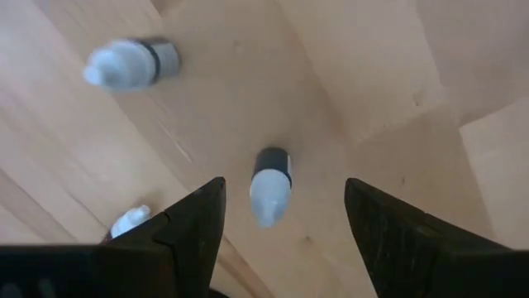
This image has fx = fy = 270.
<question>After the white cap located at (270,190) and the small white-capped bottle located at (136,215) trade places, the small white-capped bottle located at (136,215) ends up on which side of where it started in the image, left or right?</question>
<answer>right</answer>
<question>Would it be wrong to say the small white-capped bottle located at (136,215) is in the left half of the picture?</question>
<answer>no</answer>
